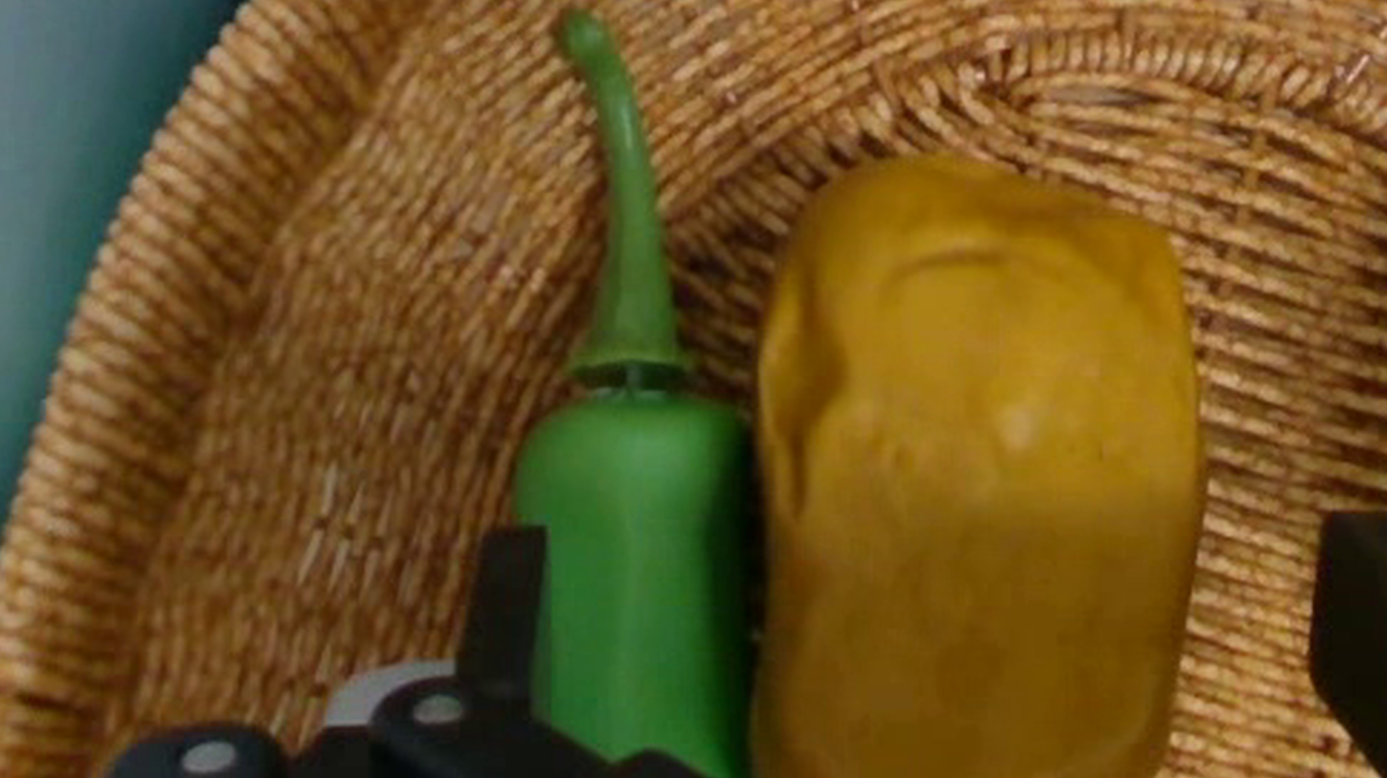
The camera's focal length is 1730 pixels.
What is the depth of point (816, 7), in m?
0.240
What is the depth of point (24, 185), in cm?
43.4
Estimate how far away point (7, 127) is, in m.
0.420
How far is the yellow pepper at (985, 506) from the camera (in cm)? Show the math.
Real size ≈ 5.0 cm
Edge pixels: (765, 503), (1202, 510)
Apparent size = √((1202 - 765)² + (510 - 503)²) = 437 px
Distance from the camera = focal length · real size / apparent size = 1730 · 5.0 / 437 = 19.8 cm
